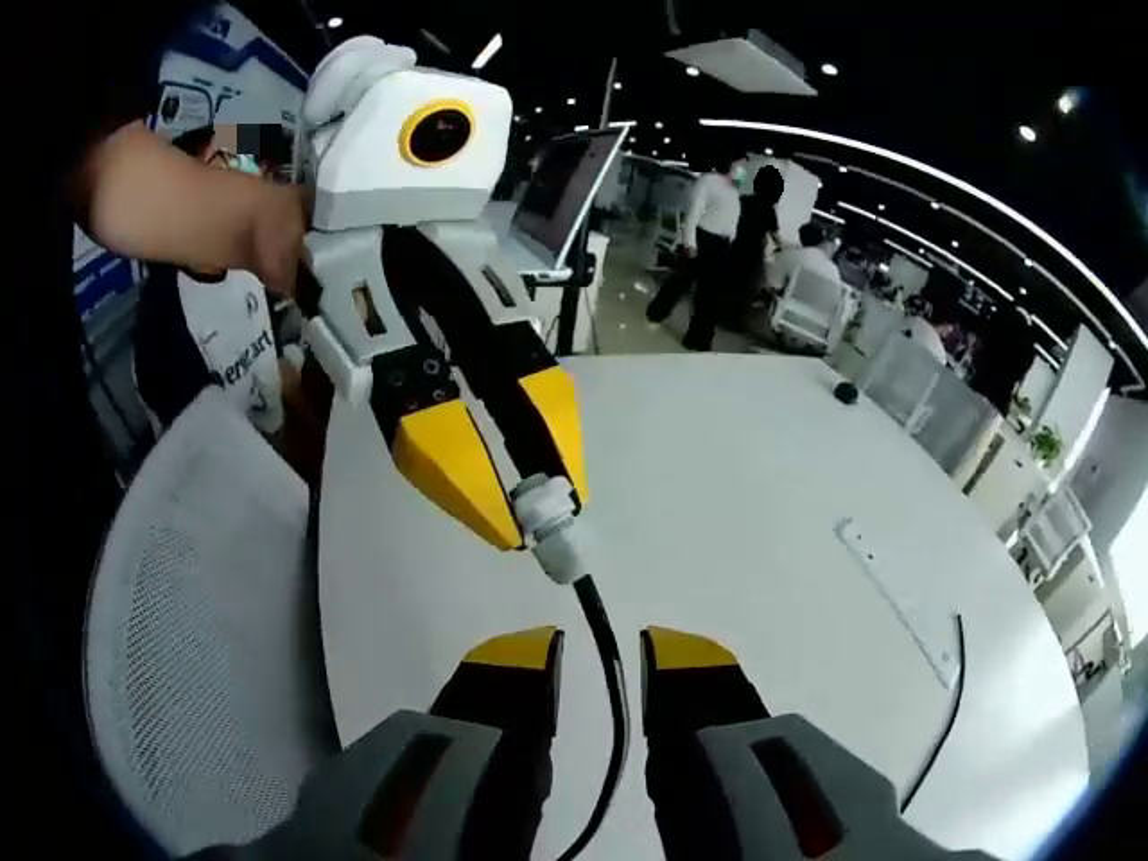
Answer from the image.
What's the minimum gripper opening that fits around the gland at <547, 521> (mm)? I'd say 16mm.
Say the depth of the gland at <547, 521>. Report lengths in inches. The camera is 4.4in from the gland at <547, 521>.
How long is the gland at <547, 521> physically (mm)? It measures roughly 35mm.
